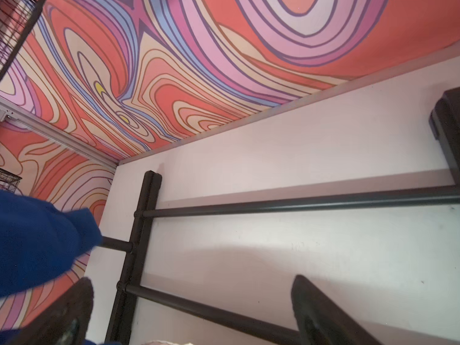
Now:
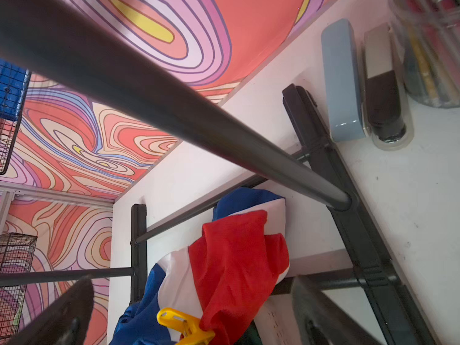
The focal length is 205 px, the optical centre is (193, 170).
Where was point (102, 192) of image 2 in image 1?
[109, 149]
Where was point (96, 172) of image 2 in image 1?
[111, 125]
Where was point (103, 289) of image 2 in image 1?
[83, 257]
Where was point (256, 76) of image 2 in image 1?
[385, 82]
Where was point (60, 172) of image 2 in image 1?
[68, 108]
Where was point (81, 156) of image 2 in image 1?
[101, 99]
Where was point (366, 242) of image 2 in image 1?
out of view
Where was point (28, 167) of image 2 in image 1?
[31, 88]
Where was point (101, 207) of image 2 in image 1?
[103, 165]
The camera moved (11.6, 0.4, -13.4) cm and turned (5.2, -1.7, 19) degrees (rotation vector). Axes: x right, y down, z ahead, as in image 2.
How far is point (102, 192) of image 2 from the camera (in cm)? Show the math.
Same point in image 1: (109, 149)
Lens distortion: small
Corrected for the turn = (109, 149) rotated by (-5.2, 1.7, -19) degrees = (117, 195)
Parallax in x = 117 - 102 = 15 px
Pixels from centre = 117 - 193 = -76 px
Depth = (focal length * move right - pixels from centre * move ahead) / parallax = (205 * 11.6 - (-76) * (-13.4)) / 15 = (2378 - 1018.4) / 15 = 1359.6 / 15 = 90.6 cm
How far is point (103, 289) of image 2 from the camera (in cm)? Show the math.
Same point in image 1: (83, 257)
Lens distortion: small, but non-square pixels can throw off triangulation
Depth by eye: about 81.7 cm
